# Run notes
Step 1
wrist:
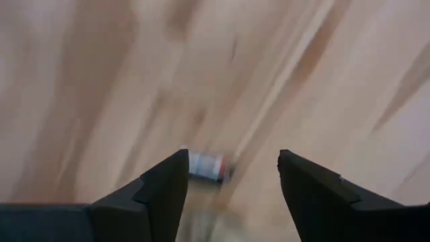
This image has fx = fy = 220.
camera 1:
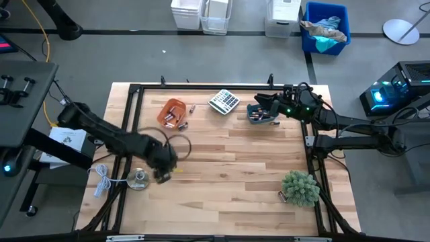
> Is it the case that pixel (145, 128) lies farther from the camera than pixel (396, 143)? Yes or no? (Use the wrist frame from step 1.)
No.
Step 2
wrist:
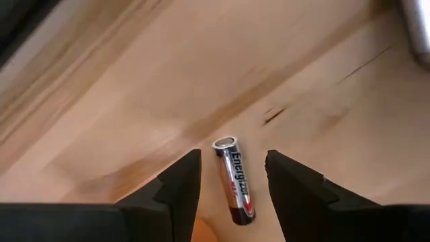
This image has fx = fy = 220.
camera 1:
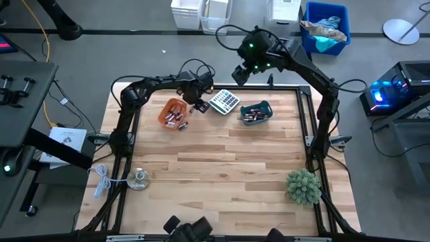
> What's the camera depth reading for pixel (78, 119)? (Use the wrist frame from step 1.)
~183 mm.
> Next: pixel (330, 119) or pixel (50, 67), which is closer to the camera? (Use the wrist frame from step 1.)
Pixel (50, 67).
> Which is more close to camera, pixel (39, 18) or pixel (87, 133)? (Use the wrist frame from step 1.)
Pixel (39, 18).
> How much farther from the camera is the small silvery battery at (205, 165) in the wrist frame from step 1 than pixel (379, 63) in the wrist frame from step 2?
109 mm.
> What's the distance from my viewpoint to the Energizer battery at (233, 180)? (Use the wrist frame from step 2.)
~115 mm.
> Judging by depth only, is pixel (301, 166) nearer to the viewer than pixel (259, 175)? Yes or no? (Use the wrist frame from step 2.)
Yes.
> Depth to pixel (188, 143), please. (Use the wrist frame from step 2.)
~125 mm.
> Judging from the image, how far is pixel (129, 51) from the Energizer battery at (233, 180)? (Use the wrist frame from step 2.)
~86 mm.
